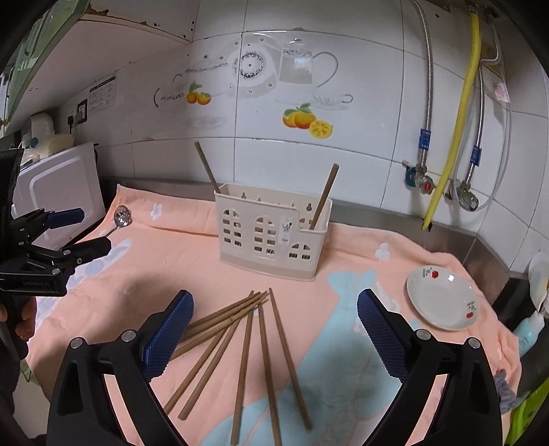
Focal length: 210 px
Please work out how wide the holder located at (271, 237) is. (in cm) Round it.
Probably around 19 cm.
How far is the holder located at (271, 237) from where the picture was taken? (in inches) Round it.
I'd estimate 14 in.
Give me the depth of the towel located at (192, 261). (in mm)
401 mm.
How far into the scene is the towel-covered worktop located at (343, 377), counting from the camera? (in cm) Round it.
22 cm or so.
